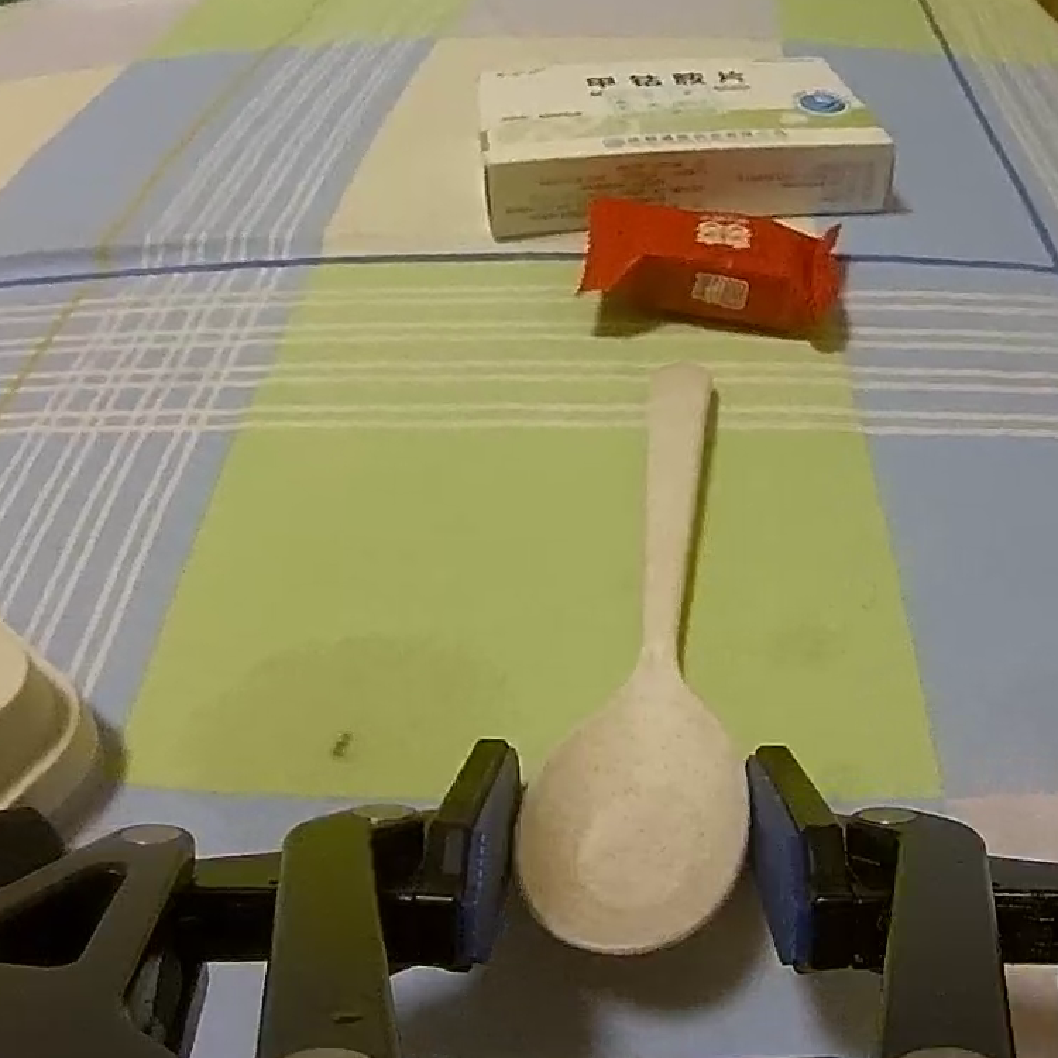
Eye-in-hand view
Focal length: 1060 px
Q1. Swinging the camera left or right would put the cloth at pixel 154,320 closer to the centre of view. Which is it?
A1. left

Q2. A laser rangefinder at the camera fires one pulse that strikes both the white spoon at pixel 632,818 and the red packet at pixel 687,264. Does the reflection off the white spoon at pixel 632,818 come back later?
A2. no

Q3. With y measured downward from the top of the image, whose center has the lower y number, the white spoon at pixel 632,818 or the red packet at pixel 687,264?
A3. the red packet

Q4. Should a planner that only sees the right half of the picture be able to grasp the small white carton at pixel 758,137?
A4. yes

